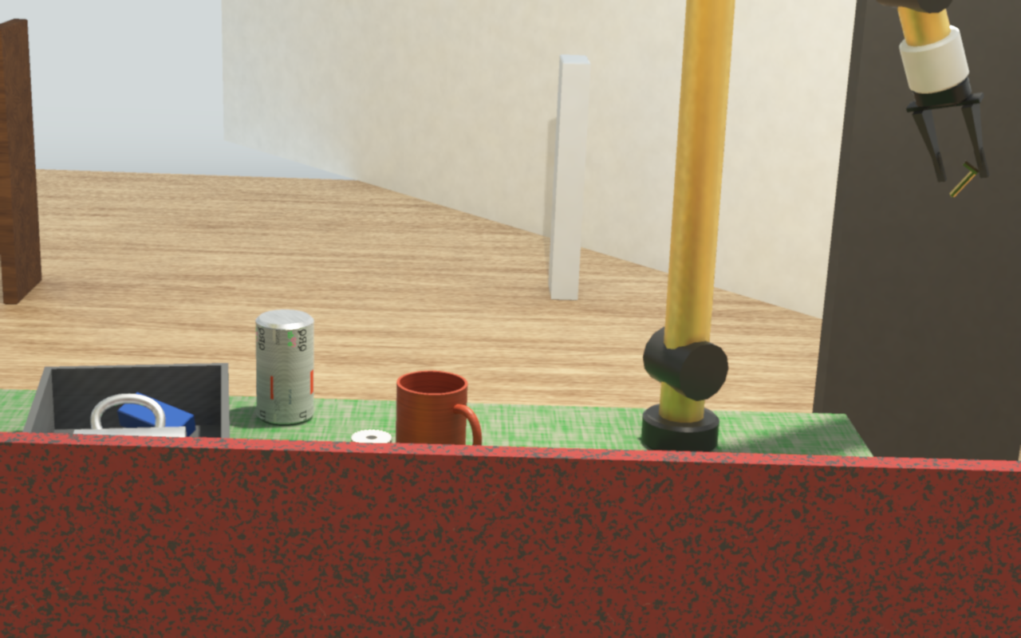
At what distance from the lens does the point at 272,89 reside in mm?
6489

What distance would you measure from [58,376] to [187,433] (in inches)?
6.74

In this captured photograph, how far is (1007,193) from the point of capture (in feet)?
8.83

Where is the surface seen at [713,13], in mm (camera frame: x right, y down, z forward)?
(210, -316, 1545)

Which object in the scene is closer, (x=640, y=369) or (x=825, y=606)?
(x=825, y=606)

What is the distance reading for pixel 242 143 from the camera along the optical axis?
6737 millimetres

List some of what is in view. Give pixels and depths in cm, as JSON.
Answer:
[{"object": "mug", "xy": [434, 409], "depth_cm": 155.0}]

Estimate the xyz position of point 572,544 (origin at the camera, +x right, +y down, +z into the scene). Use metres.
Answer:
(0.046, 0.169, 1.124)

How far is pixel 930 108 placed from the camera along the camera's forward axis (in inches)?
70.03

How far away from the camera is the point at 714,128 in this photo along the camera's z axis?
5.194ft

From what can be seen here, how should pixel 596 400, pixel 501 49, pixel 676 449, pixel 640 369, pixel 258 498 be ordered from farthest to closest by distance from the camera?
pixel 501 49 > pixel 640 369 > pixel 596 400 > pixel 676 449 > pixel 258 498

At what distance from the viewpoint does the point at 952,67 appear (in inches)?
67.86

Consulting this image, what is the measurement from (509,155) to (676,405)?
383.0cm

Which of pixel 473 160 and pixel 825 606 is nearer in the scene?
pixel 825 606

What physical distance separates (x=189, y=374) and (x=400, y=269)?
3.20 meters

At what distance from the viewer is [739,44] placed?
180.33 inches

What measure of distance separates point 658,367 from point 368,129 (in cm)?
449.2

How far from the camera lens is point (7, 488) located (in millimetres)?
1100
